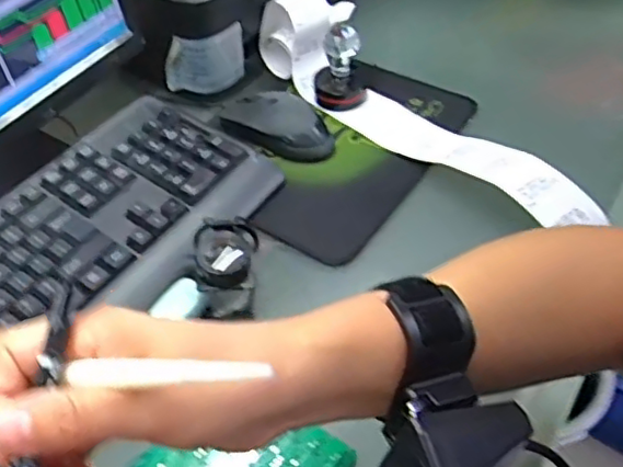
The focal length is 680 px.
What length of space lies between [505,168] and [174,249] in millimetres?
273

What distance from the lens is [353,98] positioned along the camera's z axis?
657mm

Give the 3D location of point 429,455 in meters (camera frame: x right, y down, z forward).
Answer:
(0.046, 0.088, 0.286)

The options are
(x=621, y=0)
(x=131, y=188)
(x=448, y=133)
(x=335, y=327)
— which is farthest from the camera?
(x=621, y=0)

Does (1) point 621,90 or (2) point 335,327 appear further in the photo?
(1) point 621,90

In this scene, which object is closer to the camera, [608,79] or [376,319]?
[376,319]

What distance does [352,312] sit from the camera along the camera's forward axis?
30.4 centimetres

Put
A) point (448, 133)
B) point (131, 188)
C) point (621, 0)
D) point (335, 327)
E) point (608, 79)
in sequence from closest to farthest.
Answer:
point (335, 327) → point (131, 188) → point (448, 133) → point (608, 79) → point (621, 0)

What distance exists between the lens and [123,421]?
24.6 centimetres

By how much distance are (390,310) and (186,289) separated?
213mm

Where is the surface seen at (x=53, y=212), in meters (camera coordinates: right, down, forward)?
(-0.204, -0.017, 0.518)

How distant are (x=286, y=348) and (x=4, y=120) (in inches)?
14.35

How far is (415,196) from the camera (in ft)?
1.846

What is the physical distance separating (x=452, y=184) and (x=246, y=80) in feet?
0.817

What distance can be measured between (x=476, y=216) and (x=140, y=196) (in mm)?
265

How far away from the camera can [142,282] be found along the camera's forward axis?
19.41 inches

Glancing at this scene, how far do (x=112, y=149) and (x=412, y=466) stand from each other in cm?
38.3

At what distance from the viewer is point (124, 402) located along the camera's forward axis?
246 millimetres

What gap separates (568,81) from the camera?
2.212 feet

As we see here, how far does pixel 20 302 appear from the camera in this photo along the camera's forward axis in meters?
0.467

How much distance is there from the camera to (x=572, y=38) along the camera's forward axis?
0.800m

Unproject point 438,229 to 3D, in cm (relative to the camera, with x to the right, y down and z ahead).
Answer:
(9.9, -0.4, 54.7)
